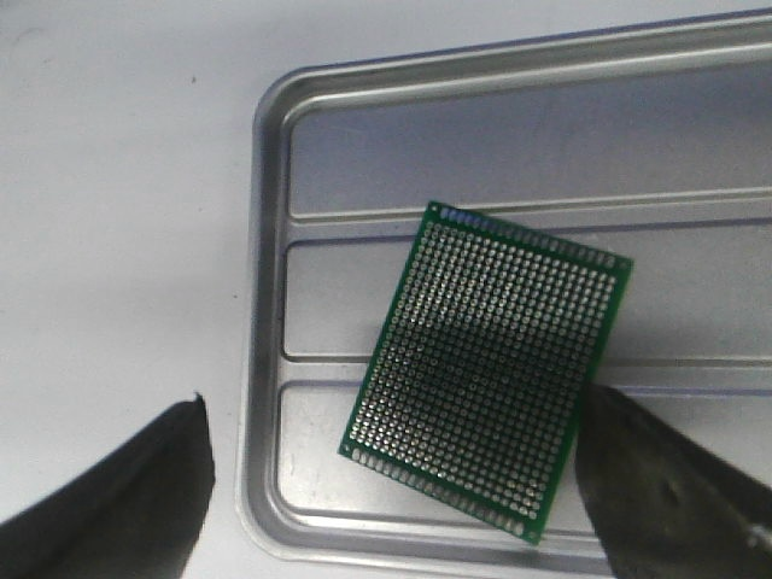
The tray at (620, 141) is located 4.4 inches from the end effector's fingertips.
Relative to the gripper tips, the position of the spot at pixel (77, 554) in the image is lower.
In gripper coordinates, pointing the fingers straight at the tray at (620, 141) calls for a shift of 2.6 inches right and 1.8 inches up.
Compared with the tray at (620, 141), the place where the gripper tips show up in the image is lower.
